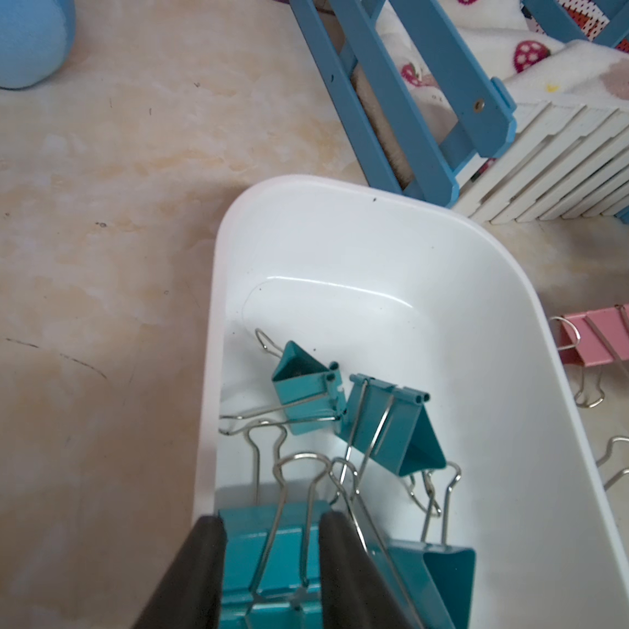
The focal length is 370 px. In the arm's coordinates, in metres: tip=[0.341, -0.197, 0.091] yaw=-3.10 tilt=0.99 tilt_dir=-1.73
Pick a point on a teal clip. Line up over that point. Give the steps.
Teal clip: at (272, 572)
Where the gripper would land: (224, 536)
Offset right in the picture ≈ 0.024 m
Offset up in the picture ≈ -0.012 m
Picture right, in the arm's axes = (cos(yaw), sin(yaw)) = (cos(-3.10), sin(-3.10)) = (-0.999, -0.042)
Picture up, in the arm's axes = (-sin(yaw), cos(yaw)) = (0.042, -0.999)
Move = offset right * picture right + offset up * picture up = 0.024 * (-0.999, -0.042) + (-0.012) * (0.042, -0.999) = (-0.024, 0.011) m
New position = tip + move = (0.341, -0.197) + (-0.024, 0.011) = (0.317, -0.186) m
Length of the move = sqrt((-0.024)^2 + 0.011^2) = 0.026 m
Lined up before the move (within 0.02 m)? 0.026 >= 0.02, so no
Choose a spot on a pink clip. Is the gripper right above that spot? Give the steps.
Pink clip: at (614, 340)
Where the gripper would land: (224, 536)
Offset right in the picture ≈ 0.240 m
Offset up in the picture ≈ 0.100 m
Picture right, in the arm's axes = (cos(yaw), sin(yaw)) = (cos(-3.10), sin(-3.10)) = (-0.999, -0.042)
Picture up, in the arm's axes = (-sin(yaw), cos(yaw)) = (0.042, -0.999)
Move = offset right * picture right + offset up * picture up = 0.240 * (-0.999, -0.042) + 0.100 * (0.042, -0.999) = (-0.236, -0.110) m
New position = tip + move = (0.341, -0.197) + (-0.236, -0.110) = (0.105, -0.307) m
Length of the move = sqrt((-0.236)^2 + (-0.110)^2) = 0.260 m
Lined up (within 0.02 m)? 0.260 >= 0.02, so no
